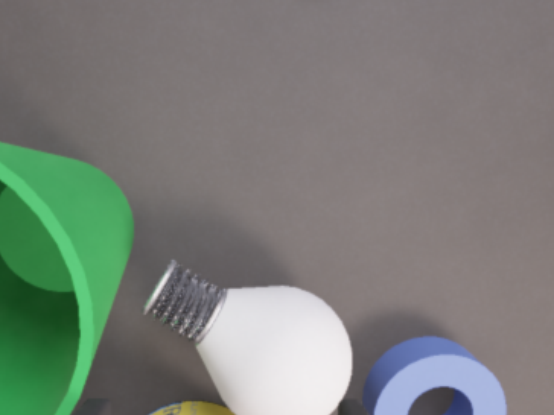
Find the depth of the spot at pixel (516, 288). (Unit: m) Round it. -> about 0.23 m
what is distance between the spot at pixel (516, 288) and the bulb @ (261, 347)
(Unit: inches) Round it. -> about 5 in
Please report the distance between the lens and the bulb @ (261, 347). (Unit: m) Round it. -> about 0.16 m
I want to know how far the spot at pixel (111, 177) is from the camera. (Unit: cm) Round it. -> about 20 cm
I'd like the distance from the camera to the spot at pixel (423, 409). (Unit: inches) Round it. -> about 9 in
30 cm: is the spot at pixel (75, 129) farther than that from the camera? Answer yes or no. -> no
